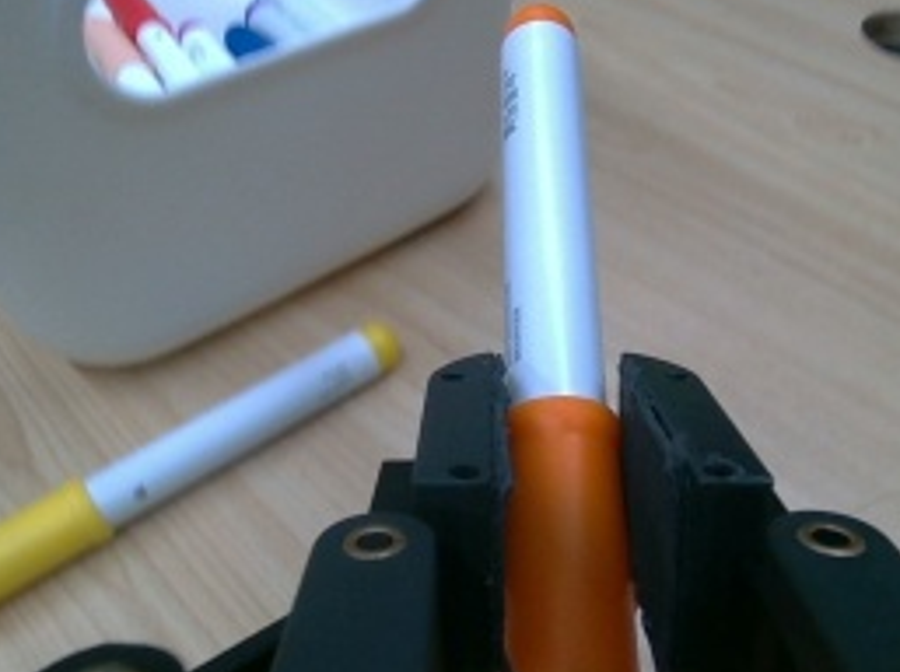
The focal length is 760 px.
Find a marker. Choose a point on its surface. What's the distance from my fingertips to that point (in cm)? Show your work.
Where the fingertips would meet: pixel (556, 408), depth ≈ 11.2 cm
Marker: pixel (78, 516), depth ≈ 18.5 cm
Ahead = object depth - fingertip depth = 18.5 - 11.2 = 7.3 cm
Right of the fingertips ≈ -11.0 cm
Down from the fingertips ≈ 3.1 cm
Straight-line distance = √(ahead² + right² + down²) = √(7.3² + (-11.0)² + 3.1²) = 13.6 cm
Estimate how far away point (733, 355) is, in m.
0.235
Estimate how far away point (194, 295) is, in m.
0.209
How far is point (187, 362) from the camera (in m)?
0.229
